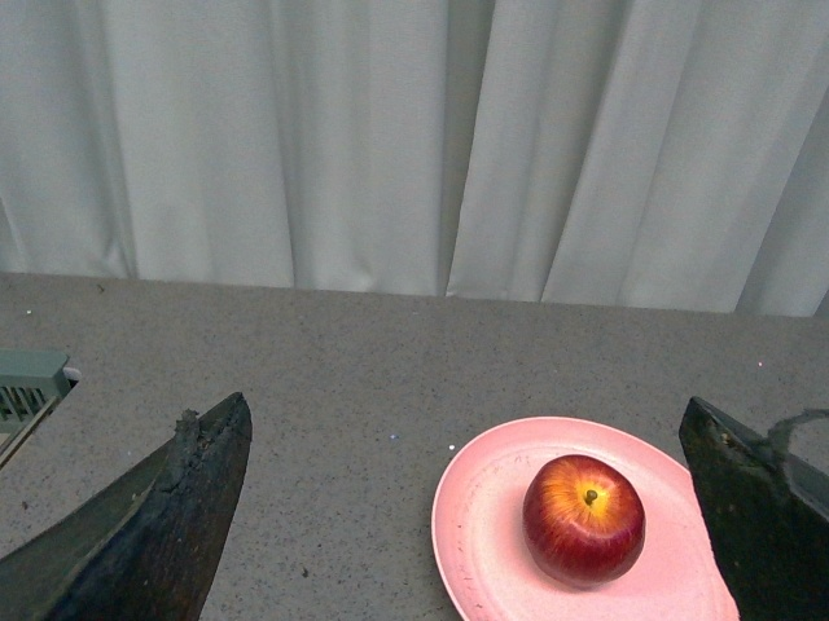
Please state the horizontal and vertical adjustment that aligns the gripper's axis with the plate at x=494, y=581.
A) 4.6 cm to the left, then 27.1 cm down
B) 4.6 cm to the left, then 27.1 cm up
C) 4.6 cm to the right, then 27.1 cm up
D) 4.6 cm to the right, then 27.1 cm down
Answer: D
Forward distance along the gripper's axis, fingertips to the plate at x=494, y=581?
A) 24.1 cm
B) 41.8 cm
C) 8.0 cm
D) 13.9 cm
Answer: D
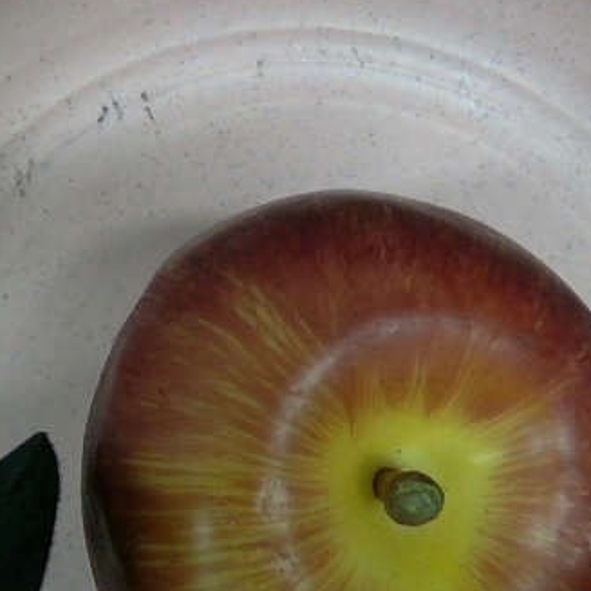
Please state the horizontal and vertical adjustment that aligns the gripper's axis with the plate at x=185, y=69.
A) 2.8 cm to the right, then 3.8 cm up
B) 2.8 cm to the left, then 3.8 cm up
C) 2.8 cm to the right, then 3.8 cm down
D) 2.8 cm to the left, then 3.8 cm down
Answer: B
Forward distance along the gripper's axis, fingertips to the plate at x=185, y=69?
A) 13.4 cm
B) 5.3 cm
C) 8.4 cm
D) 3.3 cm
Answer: C
